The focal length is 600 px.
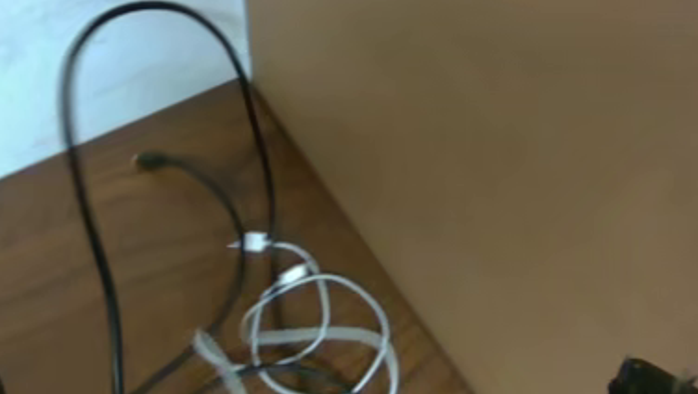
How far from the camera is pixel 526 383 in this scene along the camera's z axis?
357mm

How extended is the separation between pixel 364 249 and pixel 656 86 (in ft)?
0.941

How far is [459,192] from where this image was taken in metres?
0.334

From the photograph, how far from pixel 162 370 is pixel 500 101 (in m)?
0.286

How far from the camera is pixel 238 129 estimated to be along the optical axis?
20.45 inches

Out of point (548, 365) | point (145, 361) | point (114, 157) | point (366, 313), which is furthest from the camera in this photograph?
point (114, 157)

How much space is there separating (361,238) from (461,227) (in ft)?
0.454

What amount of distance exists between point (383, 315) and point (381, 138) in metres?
0.138

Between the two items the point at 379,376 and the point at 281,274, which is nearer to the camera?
the point at 379,376

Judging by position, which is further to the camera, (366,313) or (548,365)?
(366,313)

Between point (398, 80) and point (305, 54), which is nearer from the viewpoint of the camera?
point (398, 80)

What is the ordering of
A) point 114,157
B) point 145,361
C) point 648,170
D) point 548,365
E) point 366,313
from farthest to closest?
point 114,157, point 366,313, point 145,361, point 548,365, point 648,170

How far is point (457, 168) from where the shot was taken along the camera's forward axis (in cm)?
32.5

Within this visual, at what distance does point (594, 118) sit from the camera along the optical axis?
0.236 metres

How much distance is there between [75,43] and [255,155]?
6.52 inches

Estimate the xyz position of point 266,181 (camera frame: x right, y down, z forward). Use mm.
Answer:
(-69, -13, 493)

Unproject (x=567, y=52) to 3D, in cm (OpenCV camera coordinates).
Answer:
(8.1, -5.3, 23.3)

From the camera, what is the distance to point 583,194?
0.258 m

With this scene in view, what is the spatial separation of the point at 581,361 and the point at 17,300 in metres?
0.375

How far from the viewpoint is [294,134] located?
0.506 metres

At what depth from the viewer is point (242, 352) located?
417mm

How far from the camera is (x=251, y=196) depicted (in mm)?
486

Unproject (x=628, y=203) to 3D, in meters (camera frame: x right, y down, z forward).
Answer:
(0.106, 0.003, 0.240)
